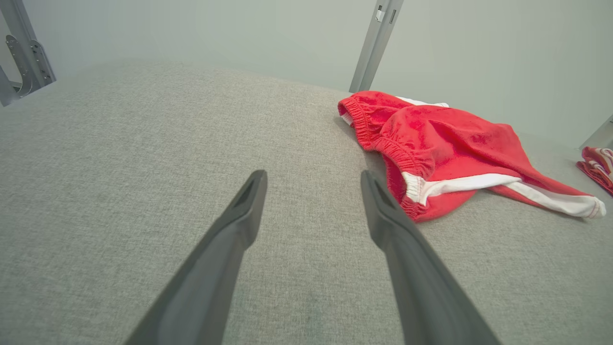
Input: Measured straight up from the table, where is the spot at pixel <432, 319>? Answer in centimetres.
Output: 11.1 cm
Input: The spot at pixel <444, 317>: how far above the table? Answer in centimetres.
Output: 11.3 cm
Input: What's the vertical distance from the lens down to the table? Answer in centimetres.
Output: 16.8 cm
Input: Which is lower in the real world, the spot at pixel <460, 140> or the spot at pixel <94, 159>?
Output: the spot at pixel <94, 159>
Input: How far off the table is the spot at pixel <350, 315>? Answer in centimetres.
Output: 0.0 cm
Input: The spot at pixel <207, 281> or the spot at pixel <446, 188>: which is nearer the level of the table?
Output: the spot at pixel <446, 188>
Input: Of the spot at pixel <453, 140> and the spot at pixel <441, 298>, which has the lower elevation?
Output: the spot at pixel <453, 140>
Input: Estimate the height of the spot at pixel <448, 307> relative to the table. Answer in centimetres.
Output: 11.4 cm
